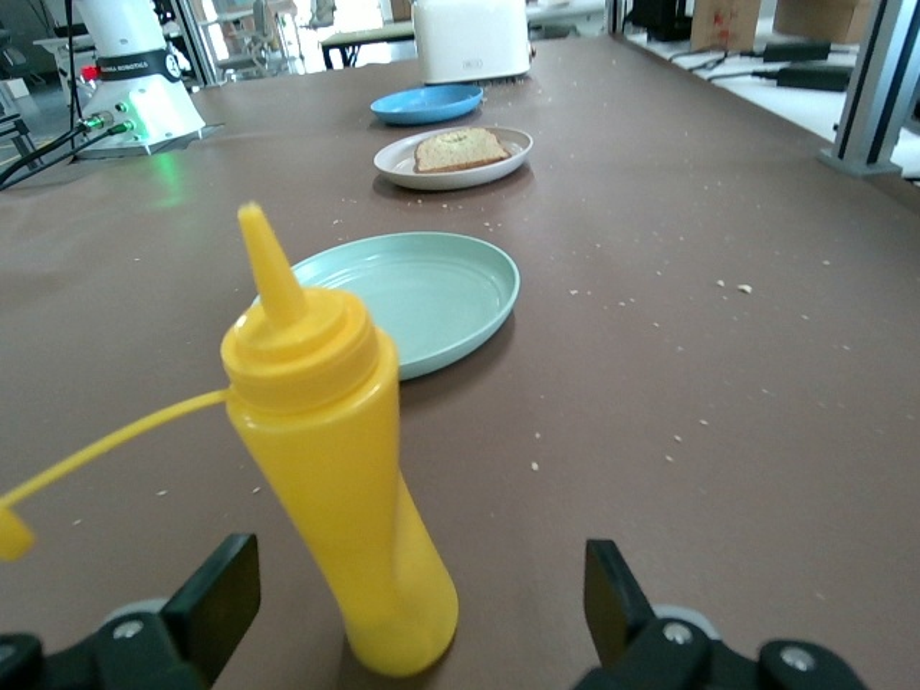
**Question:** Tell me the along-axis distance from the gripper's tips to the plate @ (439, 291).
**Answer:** About 285 mm

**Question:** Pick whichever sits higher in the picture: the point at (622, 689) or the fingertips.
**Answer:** The fingertips

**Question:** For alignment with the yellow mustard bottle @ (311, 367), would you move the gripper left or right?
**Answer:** Left

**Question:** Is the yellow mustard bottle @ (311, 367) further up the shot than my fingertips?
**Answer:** Yes

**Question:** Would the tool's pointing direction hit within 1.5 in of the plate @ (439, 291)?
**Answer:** No

